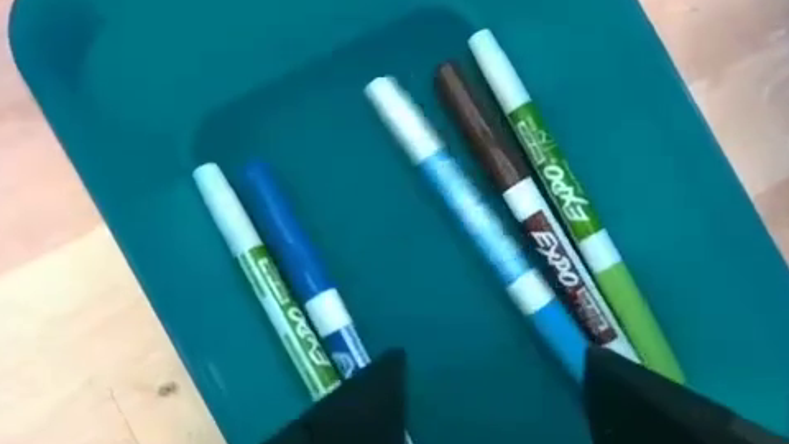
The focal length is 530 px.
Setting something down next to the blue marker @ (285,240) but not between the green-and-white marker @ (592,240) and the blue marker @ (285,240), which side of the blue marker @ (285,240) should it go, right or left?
left
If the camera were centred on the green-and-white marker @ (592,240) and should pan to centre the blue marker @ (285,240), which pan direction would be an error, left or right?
right
